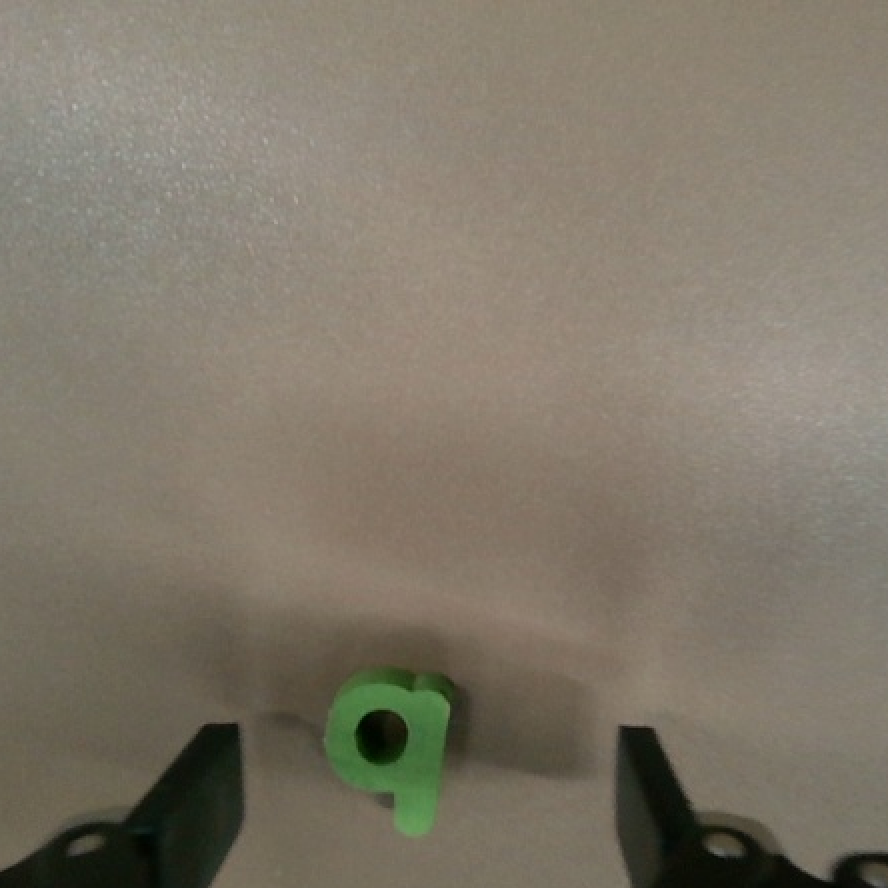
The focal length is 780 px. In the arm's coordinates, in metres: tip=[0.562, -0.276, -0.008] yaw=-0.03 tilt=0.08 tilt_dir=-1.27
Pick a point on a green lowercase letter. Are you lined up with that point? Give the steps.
Green lowercase letter: pixel (391, 741)
Spot straight below the gripper: (427, 781)
Offset right in the picture ~ -0.007 m
Offset up in the picture ~ 0.010 m
Picture right, in the arm's axes = (cos(yaw), sin(yaw)) = (cos(-0.03), sin(-0.03)) = (1.000, -0.030)
Picture up, in the arm's axes = (-sin(yaw), cos(yaw)) = (0.030, 1.000)
Move = offset right * picture right + offset up * picture up = -0.007 * (1.000, -0.030) + 0.010 * (0.030, 1.000) = (-0.007, 0.010) m
Goal = tip + move = (0.562, -0.276) + (-0.007, 0.010) = (0.555, -0.266) m
Distance to move = sqrt((-0.007)**2 + 0.010**2) = 0.012 m
Lined up (within 0.02 m)? 0.012 < 0.02, so yes
